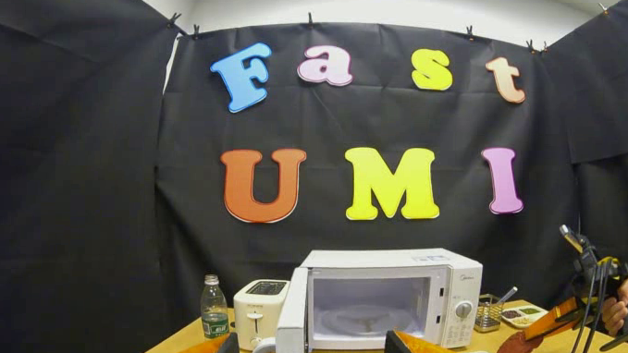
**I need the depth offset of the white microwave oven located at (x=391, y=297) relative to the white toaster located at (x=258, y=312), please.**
Approx. 0.109 m

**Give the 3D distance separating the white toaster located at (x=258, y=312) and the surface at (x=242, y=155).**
Approx. 0.658 m

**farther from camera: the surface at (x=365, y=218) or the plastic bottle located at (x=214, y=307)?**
The surface at (x=365, y=218)

